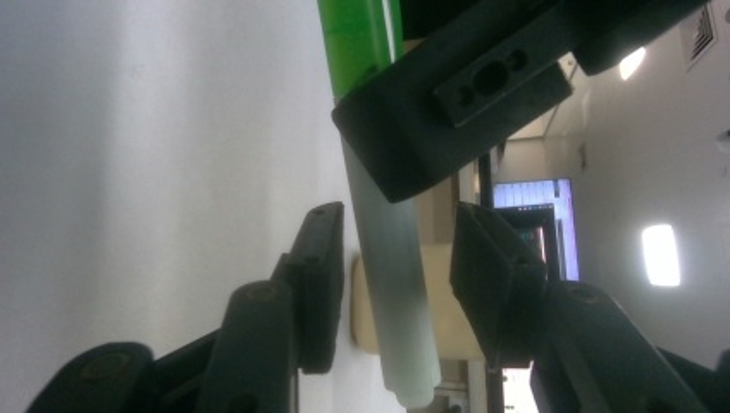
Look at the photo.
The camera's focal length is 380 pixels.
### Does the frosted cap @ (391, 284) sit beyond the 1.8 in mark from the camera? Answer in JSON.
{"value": true}

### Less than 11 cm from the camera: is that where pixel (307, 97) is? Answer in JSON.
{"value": false}

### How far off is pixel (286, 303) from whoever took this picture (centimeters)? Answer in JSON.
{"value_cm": 6.1}

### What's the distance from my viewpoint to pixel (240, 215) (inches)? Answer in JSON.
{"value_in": 6.5}

